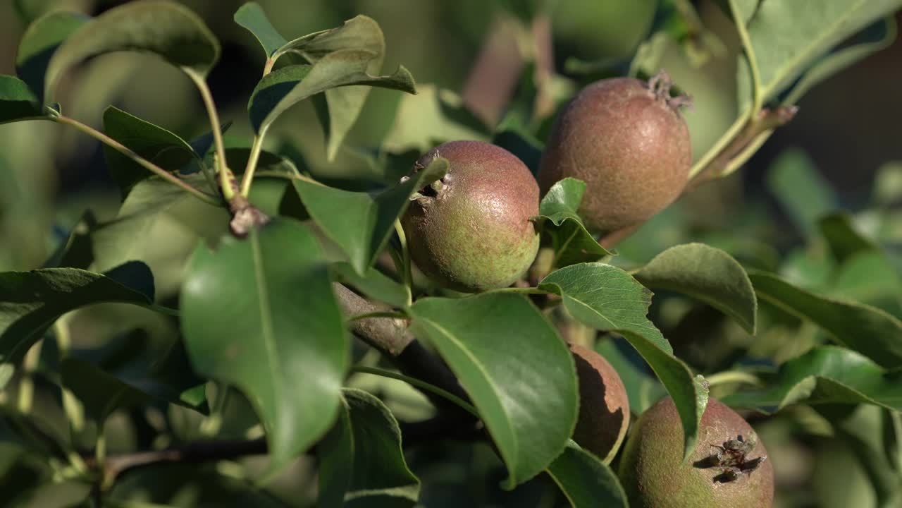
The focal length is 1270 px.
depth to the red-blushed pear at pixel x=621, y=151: 0.367m
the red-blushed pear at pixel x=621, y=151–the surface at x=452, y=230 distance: 0.062m
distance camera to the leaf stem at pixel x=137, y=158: 0.338m
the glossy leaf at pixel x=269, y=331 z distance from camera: 0.281m
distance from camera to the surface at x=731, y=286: 0.345m
